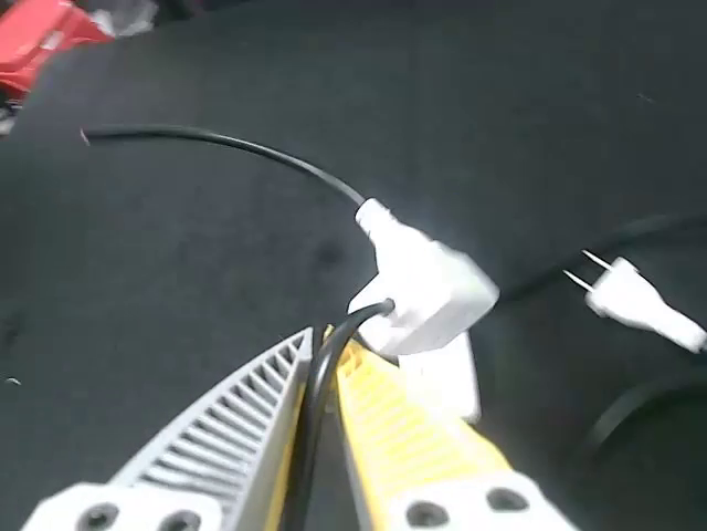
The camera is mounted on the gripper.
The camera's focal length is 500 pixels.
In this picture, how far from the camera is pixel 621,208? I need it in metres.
0.243 m from the camera.

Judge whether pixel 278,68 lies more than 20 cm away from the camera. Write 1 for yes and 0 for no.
1

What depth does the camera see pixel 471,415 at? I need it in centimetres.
That's 20.4 cm.

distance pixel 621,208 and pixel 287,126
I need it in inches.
8.4 in or so.

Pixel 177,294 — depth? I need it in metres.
It's roughly 0.306 m from the lens.

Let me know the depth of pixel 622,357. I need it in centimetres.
I'd say 21.1 cm.

